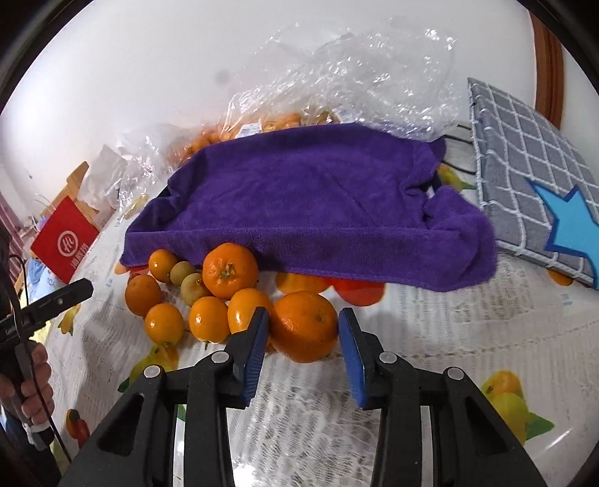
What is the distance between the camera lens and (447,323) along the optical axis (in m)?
0.125

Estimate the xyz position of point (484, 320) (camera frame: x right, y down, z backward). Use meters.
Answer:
(0.122, 0.044, -0.116)

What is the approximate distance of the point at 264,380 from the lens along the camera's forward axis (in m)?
0.129

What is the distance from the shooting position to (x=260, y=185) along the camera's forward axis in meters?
0.264

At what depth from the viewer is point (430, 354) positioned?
11.6cm

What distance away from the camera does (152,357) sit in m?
0.150

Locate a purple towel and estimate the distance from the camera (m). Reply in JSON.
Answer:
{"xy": [306, 202], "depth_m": 0.223}

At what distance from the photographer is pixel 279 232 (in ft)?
0.511

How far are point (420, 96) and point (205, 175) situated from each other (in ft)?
1.090

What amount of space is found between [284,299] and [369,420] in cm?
8.5

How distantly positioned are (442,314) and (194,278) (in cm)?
18.3

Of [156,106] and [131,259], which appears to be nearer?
[131,259]

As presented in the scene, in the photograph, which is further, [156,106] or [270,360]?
[156,106]

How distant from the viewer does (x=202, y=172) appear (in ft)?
1.045

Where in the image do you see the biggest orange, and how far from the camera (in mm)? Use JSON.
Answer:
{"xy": [304, 323], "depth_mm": 104}

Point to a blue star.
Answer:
(574, 226)

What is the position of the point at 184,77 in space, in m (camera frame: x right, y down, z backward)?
(-0.284, -0.421, -0.371)

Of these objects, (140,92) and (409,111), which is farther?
(140,92)

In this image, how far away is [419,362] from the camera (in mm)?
115

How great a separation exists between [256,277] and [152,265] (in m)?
0.116
